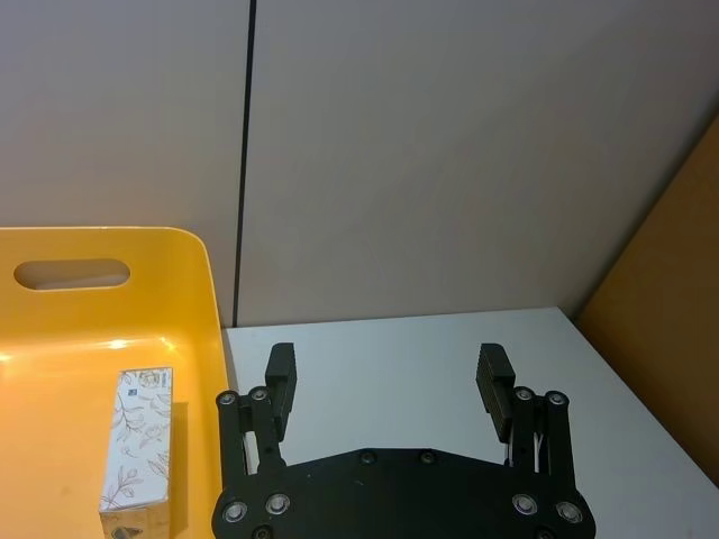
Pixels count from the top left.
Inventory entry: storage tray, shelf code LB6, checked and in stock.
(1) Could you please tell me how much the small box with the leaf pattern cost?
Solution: I'm sorry, but the photo doesn't show what the box cost, so I can't tell.
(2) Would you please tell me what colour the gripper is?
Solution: The gripper is black.
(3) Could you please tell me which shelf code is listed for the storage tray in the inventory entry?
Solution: The shelf code listed for the storage tray is LB6.
(4) Does the camera see the brown panel at 675,291 from a shorter distance than the spot at 571,60? Answer yes or no.
Solution: No
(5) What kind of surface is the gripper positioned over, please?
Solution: A plain white tabletop.
